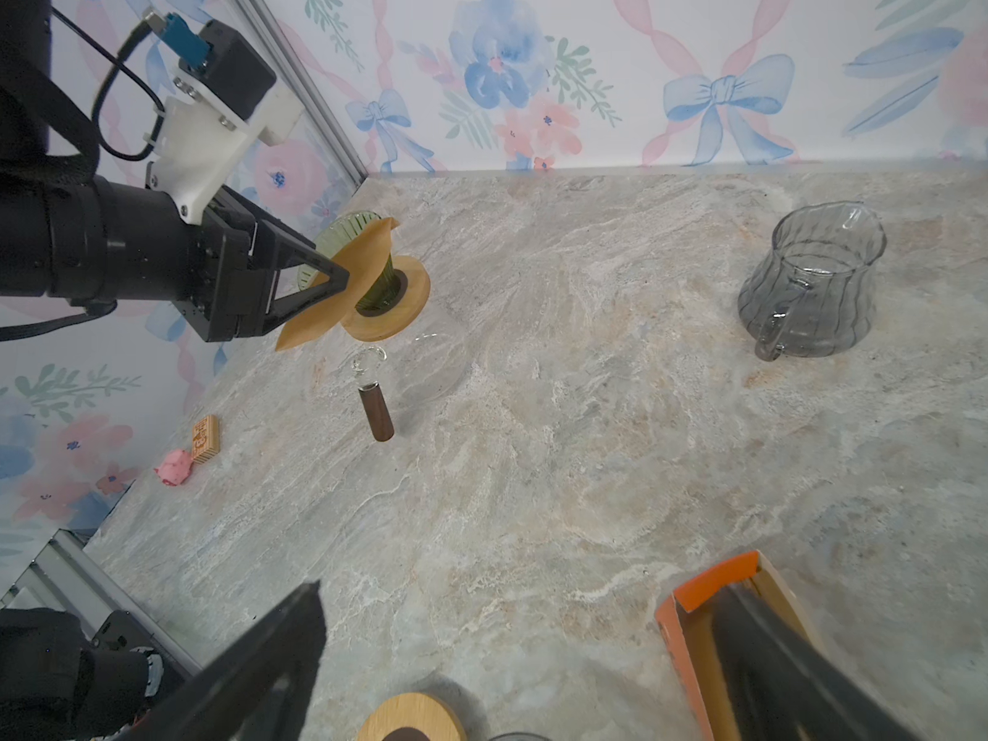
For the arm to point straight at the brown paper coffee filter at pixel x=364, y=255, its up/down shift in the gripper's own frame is 0.6 cm up.
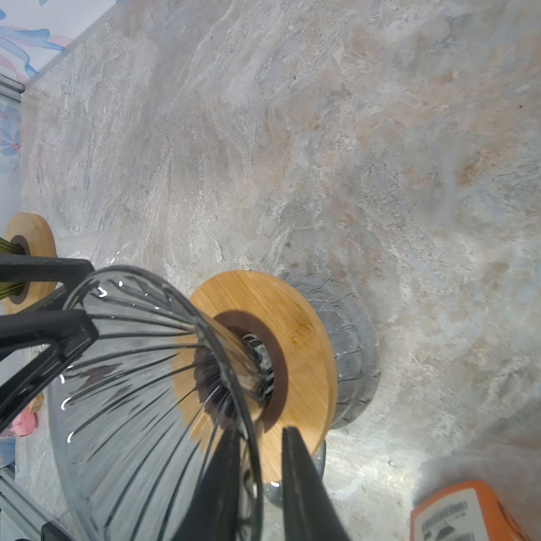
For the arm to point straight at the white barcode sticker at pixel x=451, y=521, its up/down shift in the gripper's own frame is 10.0 cm down.
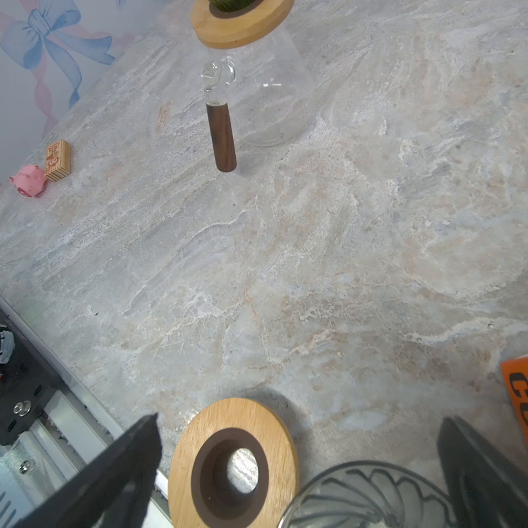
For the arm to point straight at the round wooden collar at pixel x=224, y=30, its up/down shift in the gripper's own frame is 14.1 cm up.
